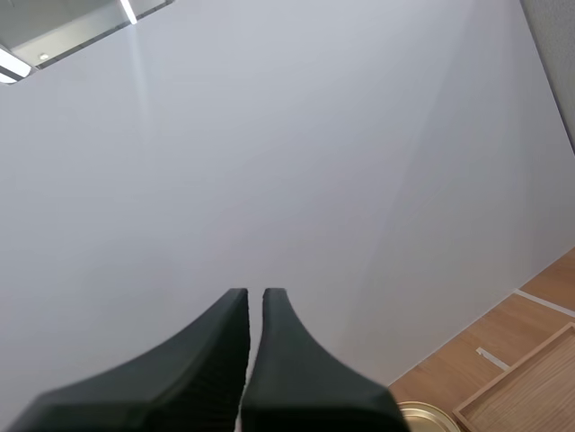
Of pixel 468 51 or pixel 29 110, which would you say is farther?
pixel 468 51

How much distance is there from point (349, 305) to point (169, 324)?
12.81 inches

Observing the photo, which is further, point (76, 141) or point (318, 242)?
point (318, 242)

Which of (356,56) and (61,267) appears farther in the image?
(356,56)

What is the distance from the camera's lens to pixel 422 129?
0.646 meters

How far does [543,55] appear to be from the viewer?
0.682 m

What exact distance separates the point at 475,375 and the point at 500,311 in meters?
0.167

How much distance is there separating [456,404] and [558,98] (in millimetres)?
625

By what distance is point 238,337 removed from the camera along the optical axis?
10.5 cm

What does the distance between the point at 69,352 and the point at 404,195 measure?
2.058ft

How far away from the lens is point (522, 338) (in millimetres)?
643

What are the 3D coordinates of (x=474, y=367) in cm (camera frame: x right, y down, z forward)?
(33.9, 29.0, 64.3)

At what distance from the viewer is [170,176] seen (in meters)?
0.551

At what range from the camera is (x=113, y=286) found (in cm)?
55.3

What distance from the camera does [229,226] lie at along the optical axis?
0.584 m

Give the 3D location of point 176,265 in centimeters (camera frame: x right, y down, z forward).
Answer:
(-18.8, 9.0, 57.3)

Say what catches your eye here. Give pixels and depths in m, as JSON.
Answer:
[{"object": "tray", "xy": [530, 396], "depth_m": 0.539}]

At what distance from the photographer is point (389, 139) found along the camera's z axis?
2.079 ft
